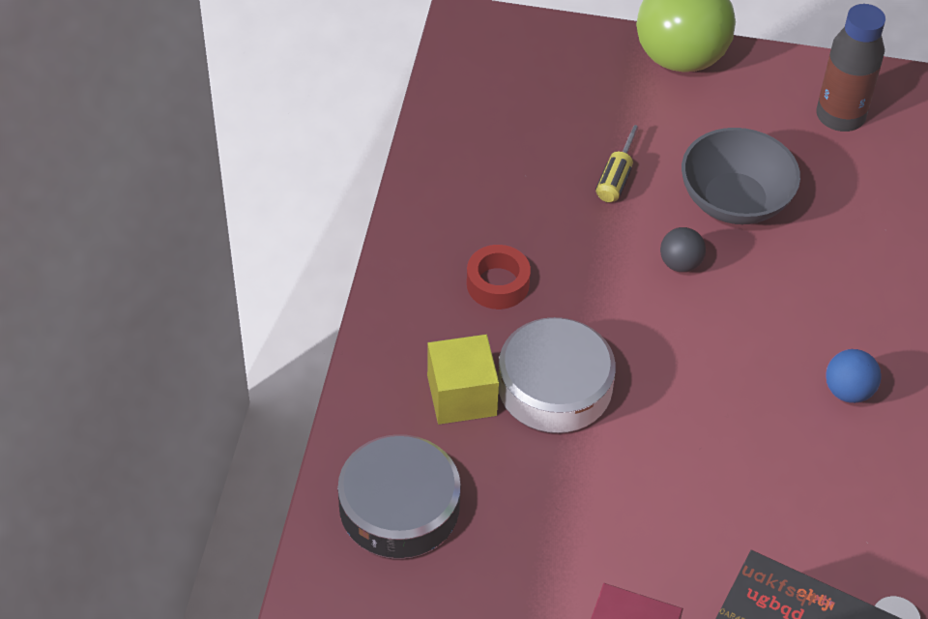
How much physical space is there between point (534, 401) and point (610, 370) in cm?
6.2

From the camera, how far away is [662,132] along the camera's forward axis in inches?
60.81

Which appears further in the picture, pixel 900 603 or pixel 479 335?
pixel 479 335

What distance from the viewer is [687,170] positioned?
1488 mm

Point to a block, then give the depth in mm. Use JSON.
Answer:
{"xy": [462, 379], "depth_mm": 1335}

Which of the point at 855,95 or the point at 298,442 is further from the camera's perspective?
the point at 298,442

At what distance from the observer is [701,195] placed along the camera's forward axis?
1494 millimetres

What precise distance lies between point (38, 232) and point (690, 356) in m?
0.494

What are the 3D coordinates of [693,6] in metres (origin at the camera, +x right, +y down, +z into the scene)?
(0.188, -0.249, 1.531)

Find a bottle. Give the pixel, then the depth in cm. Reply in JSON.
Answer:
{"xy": [853, 70], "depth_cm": 149.4}

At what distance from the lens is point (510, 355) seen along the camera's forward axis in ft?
4.463

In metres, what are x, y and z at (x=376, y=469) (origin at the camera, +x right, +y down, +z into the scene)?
(-0.061, 0.111, 1.298)

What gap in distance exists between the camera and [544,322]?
137.9 cm

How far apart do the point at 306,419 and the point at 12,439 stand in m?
0.854

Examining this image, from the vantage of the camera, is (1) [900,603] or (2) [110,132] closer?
(1) [900,603]

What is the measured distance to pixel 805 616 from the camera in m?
1.210

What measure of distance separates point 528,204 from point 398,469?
293 mm

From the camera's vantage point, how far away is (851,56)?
1.487 metres

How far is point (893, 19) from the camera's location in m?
2.662
